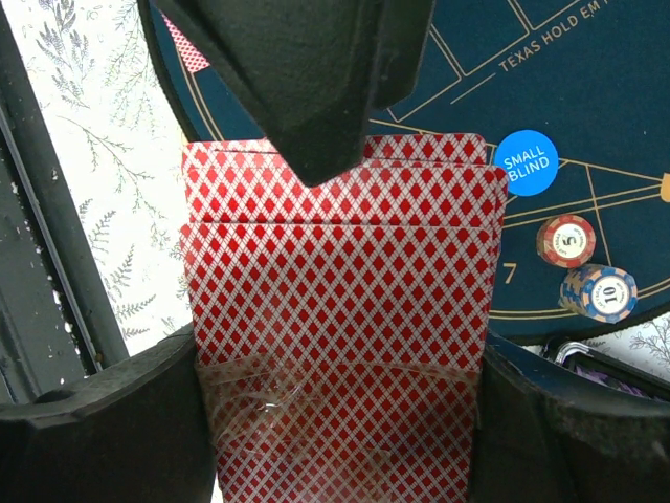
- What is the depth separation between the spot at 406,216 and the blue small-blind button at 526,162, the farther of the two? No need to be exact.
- about 25 centimetres
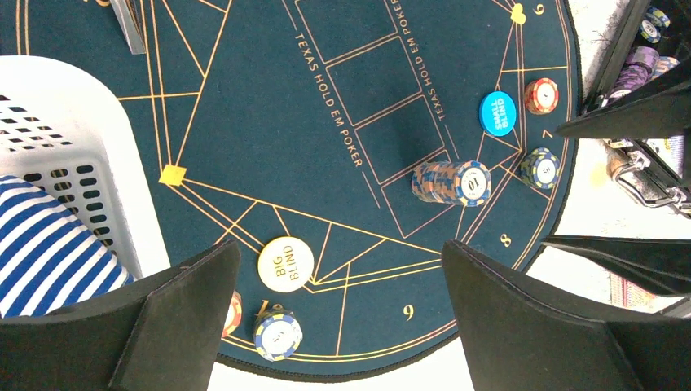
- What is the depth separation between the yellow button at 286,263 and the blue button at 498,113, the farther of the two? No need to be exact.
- about 8 centimetres
